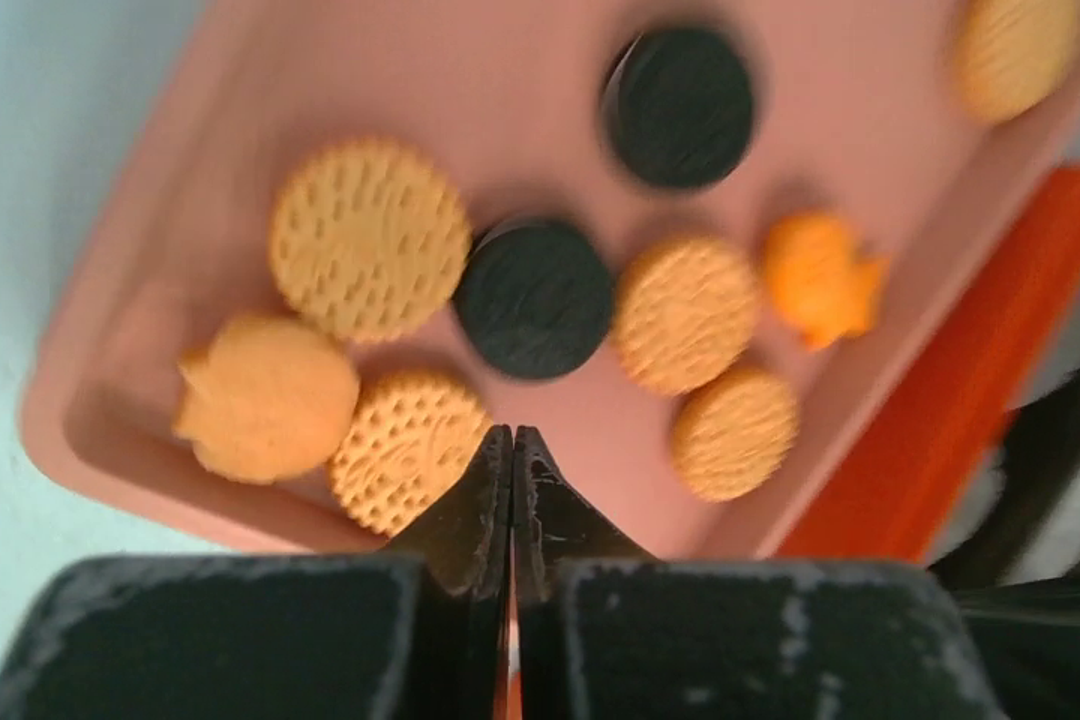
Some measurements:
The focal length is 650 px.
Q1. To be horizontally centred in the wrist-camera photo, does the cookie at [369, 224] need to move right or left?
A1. Right.

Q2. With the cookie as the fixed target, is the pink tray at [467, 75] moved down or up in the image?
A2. Down.

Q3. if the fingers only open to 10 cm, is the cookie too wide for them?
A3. No.

